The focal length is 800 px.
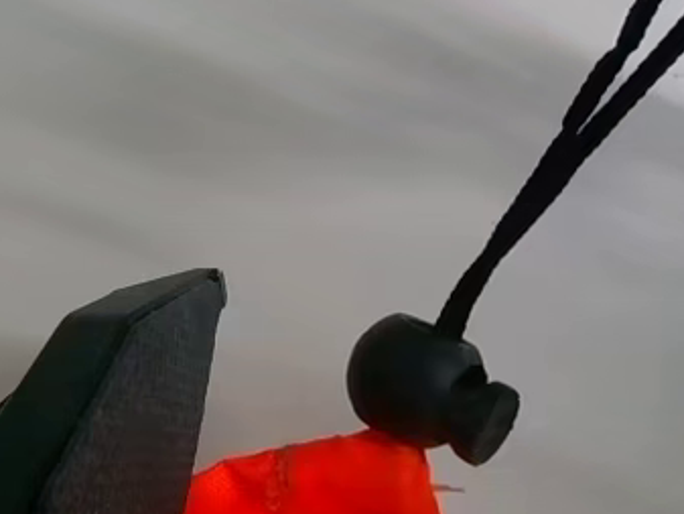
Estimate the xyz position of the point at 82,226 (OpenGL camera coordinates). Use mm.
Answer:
(-51, 6, -164)

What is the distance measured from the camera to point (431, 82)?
0.894 feet

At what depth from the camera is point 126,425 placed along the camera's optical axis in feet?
0.242

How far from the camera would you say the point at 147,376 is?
0.079 m

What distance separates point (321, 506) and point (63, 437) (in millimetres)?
65

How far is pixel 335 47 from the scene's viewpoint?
260 mm

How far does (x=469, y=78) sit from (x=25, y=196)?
0.173m

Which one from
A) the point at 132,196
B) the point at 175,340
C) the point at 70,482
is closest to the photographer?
the point at 70,482

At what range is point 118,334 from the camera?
76 mm

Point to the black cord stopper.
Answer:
[429,387]

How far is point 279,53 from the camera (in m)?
0.243

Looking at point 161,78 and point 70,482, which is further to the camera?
point 161,78

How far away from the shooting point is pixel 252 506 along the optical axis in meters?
0.123

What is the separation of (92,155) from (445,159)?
0.105 meters

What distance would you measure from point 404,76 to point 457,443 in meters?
0.187

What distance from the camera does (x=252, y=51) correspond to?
237 millimetres

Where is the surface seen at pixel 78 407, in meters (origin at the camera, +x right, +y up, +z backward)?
(-0.021, -0.012, -0.068)
